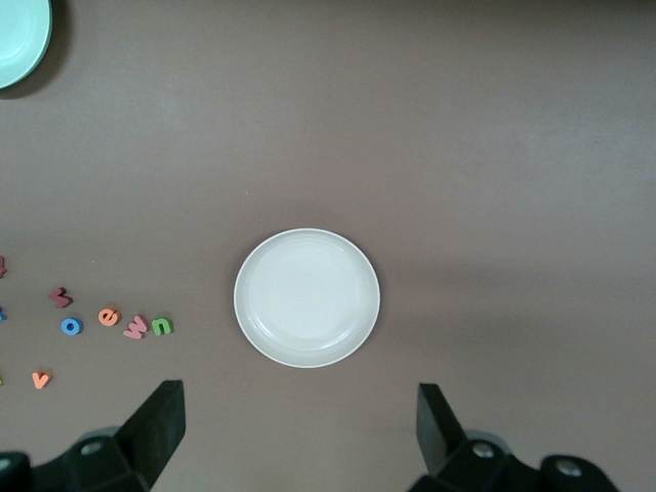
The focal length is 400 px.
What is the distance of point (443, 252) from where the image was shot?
0.559 meters

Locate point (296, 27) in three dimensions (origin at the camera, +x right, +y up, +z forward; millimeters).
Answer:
(-43, 284, 507)

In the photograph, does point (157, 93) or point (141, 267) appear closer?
point (157, 93)

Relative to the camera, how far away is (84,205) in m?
0.542

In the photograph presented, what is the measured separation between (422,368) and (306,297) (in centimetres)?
20.3

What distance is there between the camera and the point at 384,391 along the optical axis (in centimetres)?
59.3

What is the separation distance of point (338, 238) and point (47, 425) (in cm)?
53.1

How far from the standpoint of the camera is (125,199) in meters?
0.542

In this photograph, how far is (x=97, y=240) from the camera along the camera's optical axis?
1.806 ft

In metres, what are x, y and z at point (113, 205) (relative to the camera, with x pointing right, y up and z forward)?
(-0.299, 0.058, 0.543)

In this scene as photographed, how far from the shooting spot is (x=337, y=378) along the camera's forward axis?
0.590 m

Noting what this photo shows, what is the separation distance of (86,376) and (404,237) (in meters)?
0.512

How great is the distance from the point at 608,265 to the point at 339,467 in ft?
1.646

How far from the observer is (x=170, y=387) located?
0.142 metres

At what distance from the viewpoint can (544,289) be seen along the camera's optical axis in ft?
1.867

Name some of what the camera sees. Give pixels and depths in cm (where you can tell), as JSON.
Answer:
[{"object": "beige plate", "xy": [305, 297], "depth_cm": 56.2}, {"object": "pale green plate", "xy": [15, 36]}]

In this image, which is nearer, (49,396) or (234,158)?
(234,158)
